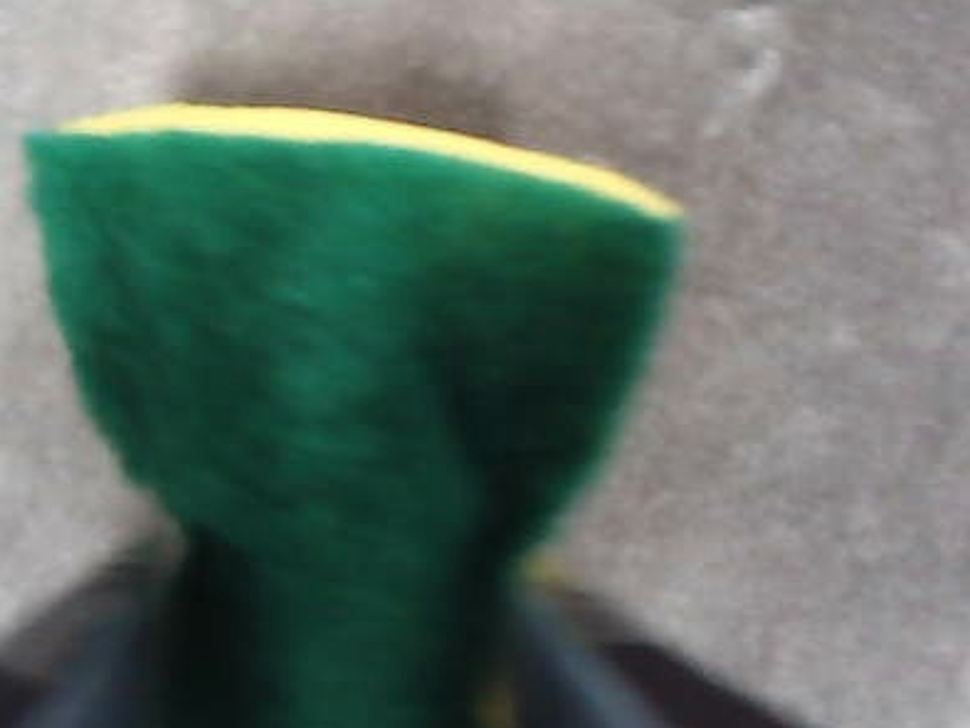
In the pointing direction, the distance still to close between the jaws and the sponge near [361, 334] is 13 mm.
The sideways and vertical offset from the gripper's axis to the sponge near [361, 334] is 4 mm right and 24 mm up.
